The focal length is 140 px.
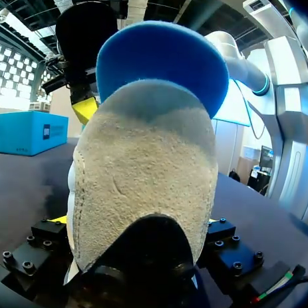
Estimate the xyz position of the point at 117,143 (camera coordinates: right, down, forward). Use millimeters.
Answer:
(-16, -5, 59)

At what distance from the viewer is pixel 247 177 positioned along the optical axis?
7.629 feet

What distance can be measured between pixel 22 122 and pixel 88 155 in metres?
0.431

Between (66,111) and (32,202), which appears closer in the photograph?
(32,202)

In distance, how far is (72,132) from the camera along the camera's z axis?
2199mm

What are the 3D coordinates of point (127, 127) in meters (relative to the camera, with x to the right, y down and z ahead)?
(-0.011, -0.012, 0.060)

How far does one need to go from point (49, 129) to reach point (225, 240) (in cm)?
57.4

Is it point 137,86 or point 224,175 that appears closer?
point 137,86

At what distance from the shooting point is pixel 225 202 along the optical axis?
237 millimetres

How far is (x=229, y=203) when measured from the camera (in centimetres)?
23.2

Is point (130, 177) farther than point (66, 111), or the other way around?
point (66, 111)

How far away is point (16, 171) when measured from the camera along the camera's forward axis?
0.190 meters

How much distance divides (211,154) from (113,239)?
0.203 feet

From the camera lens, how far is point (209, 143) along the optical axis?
0.069 m

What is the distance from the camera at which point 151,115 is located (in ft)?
0.201

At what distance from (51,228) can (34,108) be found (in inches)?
178.68

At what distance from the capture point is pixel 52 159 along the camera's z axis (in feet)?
1.051
